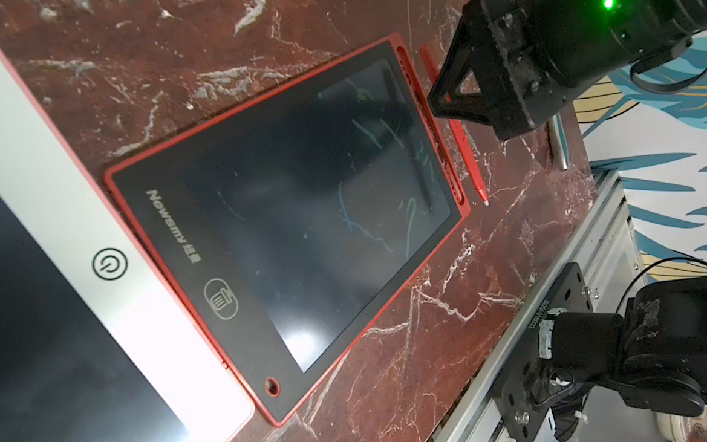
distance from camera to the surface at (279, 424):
212 mm.
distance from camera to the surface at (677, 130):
518 mm.
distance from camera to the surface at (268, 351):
213 mm.
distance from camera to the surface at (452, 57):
258 mm.
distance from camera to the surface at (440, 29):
349 mm.
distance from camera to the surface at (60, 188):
167 mm.
